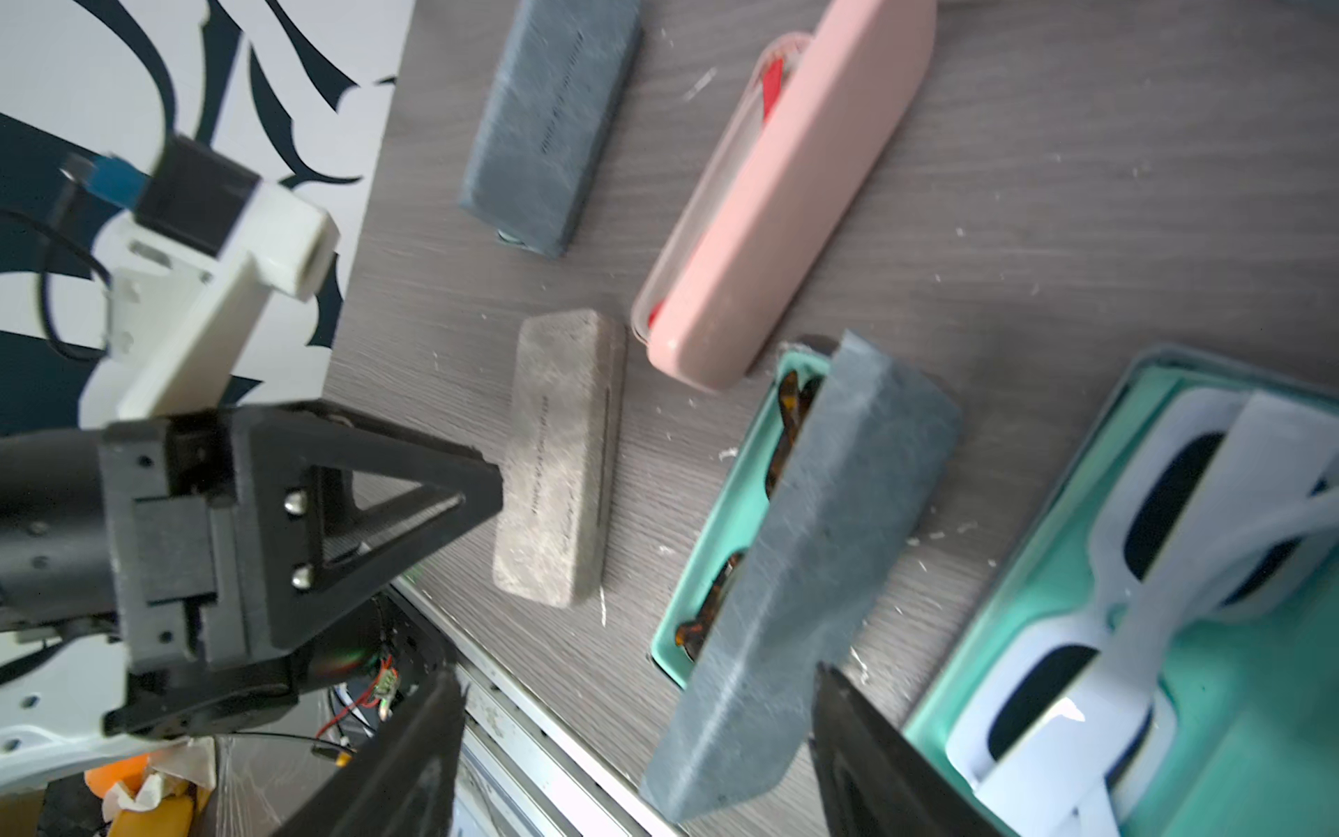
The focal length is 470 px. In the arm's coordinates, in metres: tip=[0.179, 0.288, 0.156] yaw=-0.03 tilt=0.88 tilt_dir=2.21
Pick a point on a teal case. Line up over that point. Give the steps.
Teal case: pixel (1159, 580)
Going straight down, the gripper lands at: (770, 632)
Gap right in the picture ≈ 0.095 m
Gap up in the picture ≈ 0.017 m
Picture right, in the arm's axes = (cos(yaw), sin(yaw)) = (cos(-0.03), sin(-0.03)) = (1.000, -0.030)
Picture up, in the arm's axes = (-sin(yaw), cos(yaw)) = (0.030, 1.000)
Move = gap right × picture right + gap up × picture up = 0.095 × (1.000, -0.030) + 0.017 × (0.030, 1.000) = (0.096, 0.014) m
Goal = tip + move = (0.179, 0.288) + (0.096, 0.014) = (0.275, 0.302) m
Distance to move = √(0.096² + 0.014²) = 0.097 m
Lined up before the move (within 0.02 m)? 0.097 ≥ 0.02, so no
